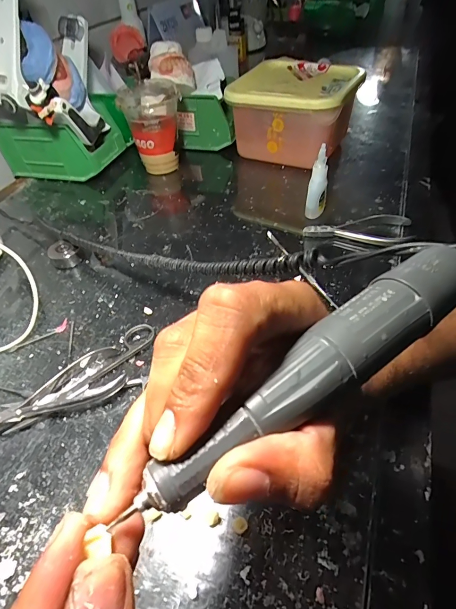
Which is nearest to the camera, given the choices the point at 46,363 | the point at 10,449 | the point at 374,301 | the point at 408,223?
the point at 374,301

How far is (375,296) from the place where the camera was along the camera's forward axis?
0.129 meters

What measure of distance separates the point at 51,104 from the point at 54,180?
157 mm

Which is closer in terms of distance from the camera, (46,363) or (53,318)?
(46,363)

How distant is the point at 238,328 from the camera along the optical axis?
0.338ft

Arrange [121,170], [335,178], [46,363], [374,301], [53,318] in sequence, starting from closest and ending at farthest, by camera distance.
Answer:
1. [374,301]
2. [46,363]
3. [53,318]
4. [335,178]
5. [121,170]

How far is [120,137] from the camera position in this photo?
1.960 ft

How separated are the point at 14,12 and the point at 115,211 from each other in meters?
0.253

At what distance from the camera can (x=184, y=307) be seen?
0.358 metres

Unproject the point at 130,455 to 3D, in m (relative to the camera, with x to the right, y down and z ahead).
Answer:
(-0.032, 0.049, 0.114)

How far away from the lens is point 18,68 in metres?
0.442

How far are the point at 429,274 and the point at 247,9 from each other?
1567 millimetres

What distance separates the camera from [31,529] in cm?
22.8

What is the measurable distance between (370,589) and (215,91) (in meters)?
0.643

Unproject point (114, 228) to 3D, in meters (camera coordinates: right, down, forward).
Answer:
(-0.149, -0.100, 0.459)

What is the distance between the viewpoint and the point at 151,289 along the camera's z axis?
14.93 inches

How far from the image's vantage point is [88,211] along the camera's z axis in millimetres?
504

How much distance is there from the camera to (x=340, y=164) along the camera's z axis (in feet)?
1.735

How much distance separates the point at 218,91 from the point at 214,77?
62 millimetres

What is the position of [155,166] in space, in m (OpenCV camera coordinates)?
(-0.116, -0.220, 0.557)

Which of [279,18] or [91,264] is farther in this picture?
[279,18]

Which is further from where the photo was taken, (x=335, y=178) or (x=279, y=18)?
(x=279, y=18)

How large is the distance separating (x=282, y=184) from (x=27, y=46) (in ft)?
1.232
